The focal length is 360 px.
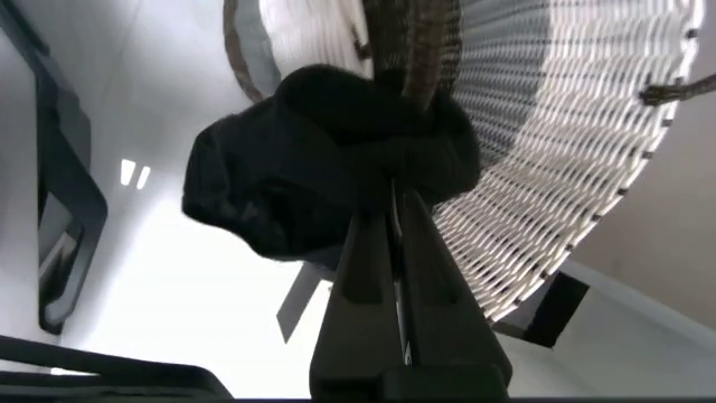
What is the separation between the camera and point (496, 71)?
0.473 meters

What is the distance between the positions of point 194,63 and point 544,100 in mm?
498

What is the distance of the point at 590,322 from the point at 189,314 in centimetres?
100.5

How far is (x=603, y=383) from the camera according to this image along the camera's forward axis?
90.9 centimetres

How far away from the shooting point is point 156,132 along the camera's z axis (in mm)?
571

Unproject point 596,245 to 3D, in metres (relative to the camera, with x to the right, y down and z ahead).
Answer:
(0.581, 0.107, 0.854)

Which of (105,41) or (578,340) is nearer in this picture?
(105,41)

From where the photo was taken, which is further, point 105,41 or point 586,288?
point 586,288

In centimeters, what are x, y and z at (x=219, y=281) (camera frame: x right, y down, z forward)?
(-25.6, 15.3, 68.7)

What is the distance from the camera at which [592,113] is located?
1.159 ft

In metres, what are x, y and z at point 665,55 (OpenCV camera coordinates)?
(0.258, -0.121, 0.295)

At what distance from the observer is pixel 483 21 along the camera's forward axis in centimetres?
47.7

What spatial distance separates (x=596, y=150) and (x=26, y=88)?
515 millimetres

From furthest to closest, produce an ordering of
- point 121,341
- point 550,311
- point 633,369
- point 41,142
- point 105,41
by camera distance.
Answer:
1. point 550,311
2. point 633,369
3. point 121,341
4. point 105,41
5. point 41,142

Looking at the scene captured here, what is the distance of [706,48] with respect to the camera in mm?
763

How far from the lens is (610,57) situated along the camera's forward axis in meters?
0.337

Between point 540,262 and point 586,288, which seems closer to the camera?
point 540,262

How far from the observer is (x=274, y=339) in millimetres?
785

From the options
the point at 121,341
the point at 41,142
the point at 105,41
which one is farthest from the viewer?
the point at 121,341

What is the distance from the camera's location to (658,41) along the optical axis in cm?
29.8

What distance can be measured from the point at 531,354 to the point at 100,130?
3.713 feet

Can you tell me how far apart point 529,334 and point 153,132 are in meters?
1.118

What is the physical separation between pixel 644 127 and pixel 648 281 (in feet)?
2.080
